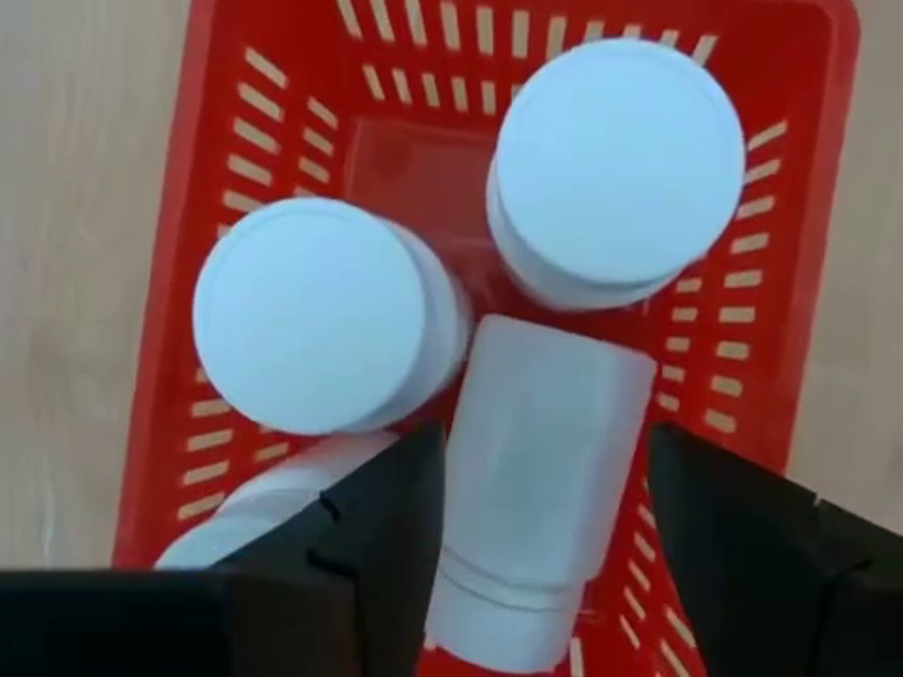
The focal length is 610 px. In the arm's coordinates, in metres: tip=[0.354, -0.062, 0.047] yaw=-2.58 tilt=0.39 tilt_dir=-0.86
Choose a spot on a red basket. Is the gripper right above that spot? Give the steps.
Red basket: at (345, 94)
Spot straight below the gripper: (543, 444)
Gap right in the image ≈ -0.047 m
Gap up in the image ≈ 0.078 m
Image right, in the arm's axes = (cos(yaw), sin(yaw)) = (cos(-2.58), sin(-2.58)) = (-0.846, -0.533)
Image up, in the arm's axes = (-sin(yaw), cos(yaw)) = (0.533, -0.846)
Move = gap right × image right + gap up × image up = -0.047 × (-0.846, -0.533) + 0.078 × (0.533, -0.846) = (0.081, -0.041) m
New position = tip + move = (0.354, -0.062) + (0.081, -0.041) = (0.435, -0.103) m
Length of the move = √(0.081² + (-0.041)²) = 0.091 m
Lined up (within 0.02 m)? 0.091 ≥ 0.02, so no
